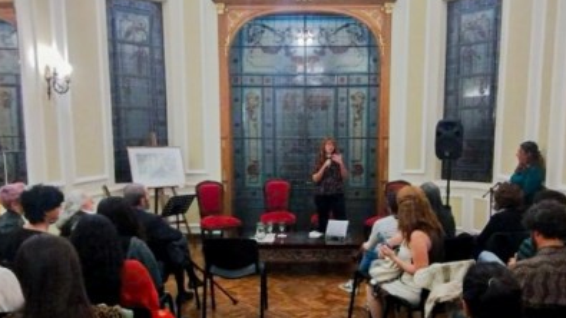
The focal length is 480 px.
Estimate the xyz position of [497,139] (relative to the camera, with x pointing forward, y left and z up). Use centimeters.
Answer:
(589, -264, 22)

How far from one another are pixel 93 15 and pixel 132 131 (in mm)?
1471

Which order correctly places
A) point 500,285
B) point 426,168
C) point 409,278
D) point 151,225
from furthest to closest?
point 426,168, point 151,225, point 409,278, point 500,285

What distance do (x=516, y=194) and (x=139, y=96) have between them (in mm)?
4836

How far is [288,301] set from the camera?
167 inches

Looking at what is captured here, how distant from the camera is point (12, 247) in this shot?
260 centimetres

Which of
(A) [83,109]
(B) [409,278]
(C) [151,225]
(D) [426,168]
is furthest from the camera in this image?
(D) [426,168]

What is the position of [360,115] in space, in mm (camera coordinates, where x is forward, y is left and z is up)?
(6827, -1096, 598)

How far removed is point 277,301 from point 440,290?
6.39 ft

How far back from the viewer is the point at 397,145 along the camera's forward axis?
6.60 metres

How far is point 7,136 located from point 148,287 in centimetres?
279

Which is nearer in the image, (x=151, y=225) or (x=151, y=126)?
(x=151, y=225)

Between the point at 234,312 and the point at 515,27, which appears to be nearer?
the point at 234,312

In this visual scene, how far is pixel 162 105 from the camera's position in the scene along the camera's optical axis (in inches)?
266

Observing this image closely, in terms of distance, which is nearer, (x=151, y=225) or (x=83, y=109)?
(x=151, y=225)

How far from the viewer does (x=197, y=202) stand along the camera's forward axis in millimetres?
6626

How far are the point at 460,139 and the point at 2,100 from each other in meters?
4.74

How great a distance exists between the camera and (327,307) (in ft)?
13.4

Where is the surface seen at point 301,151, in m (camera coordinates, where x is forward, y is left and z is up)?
(6.89, -0.27, 0.10)

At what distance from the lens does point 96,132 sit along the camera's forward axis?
569 cm

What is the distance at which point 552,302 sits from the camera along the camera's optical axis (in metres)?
2.14

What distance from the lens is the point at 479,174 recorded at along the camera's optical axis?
245 inches

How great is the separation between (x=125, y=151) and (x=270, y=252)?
106 inches
